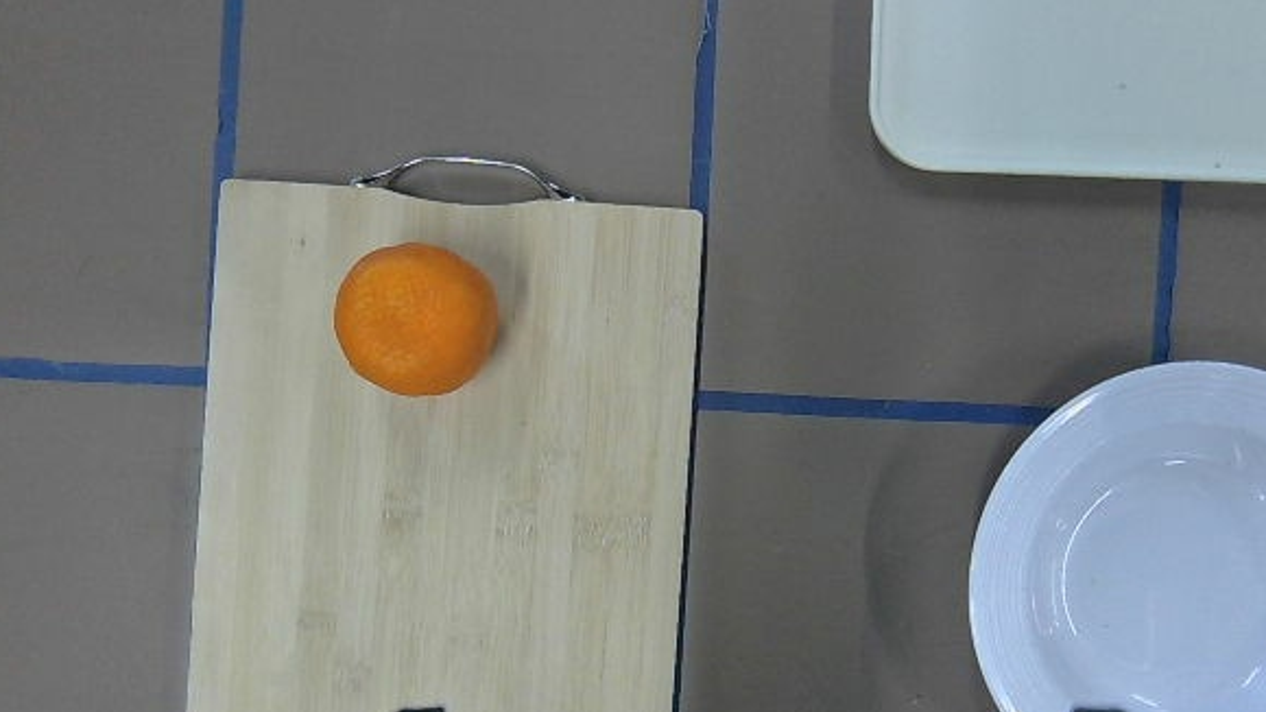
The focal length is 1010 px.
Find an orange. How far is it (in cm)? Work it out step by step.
Pixel: (417, 317)
Edges: (335, 319), (498, 319)
Size in pixels = 498 − 335 = 163 px
True size ≈ 7.3 cm
Depth = focal length × true size ÷ size in pixels = 1010 × 7.3 ÷ 163 = 45.2 cm
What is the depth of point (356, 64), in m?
0.521
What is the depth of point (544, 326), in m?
0.511
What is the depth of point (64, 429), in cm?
52.3
